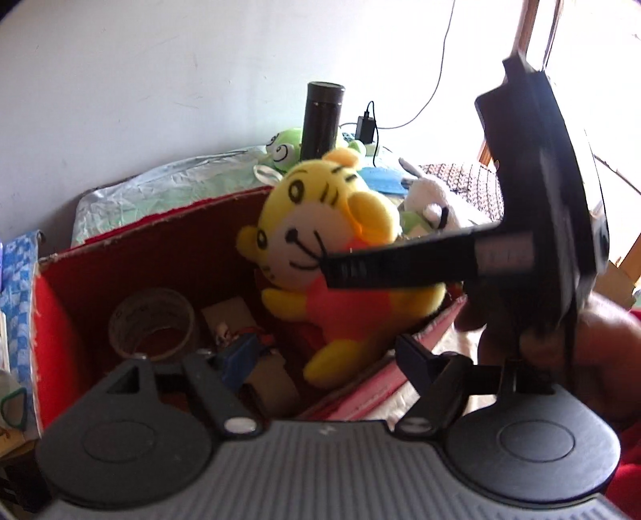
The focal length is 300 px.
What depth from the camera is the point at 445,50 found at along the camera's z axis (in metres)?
0.797

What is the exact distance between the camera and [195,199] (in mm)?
464

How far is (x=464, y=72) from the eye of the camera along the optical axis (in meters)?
0.928

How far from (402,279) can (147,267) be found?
0.206 meters

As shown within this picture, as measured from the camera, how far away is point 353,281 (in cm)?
15.4

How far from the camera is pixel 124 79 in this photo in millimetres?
374

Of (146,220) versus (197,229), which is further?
(197,229)

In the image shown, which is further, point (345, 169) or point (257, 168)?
point (257, 168)

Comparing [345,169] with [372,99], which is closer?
[345,169]

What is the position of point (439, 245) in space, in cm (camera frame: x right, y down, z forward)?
(4.5, -0.8, 11.7)

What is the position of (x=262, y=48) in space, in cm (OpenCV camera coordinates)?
(-14.8, -47.3, 50.8)

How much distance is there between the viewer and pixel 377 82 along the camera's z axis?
753 mm

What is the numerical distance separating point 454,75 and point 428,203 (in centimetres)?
90.1

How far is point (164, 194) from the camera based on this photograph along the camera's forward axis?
18.20 inches

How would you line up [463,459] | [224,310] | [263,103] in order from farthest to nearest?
[263,103] → [224,310] → [463,459]

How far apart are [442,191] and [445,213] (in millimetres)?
40

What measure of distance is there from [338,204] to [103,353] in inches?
10.34

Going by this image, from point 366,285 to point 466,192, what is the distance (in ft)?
3.507

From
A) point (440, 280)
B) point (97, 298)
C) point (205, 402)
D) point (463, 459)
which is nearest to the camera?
point (463, 459)

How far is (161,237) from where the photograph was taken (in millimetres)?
213

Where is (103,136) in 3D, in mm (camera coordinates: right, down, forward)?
(-445, -254, 416)

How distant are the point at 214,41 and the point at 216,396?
0.639 meters

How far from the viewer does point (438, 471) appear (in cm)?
4.6
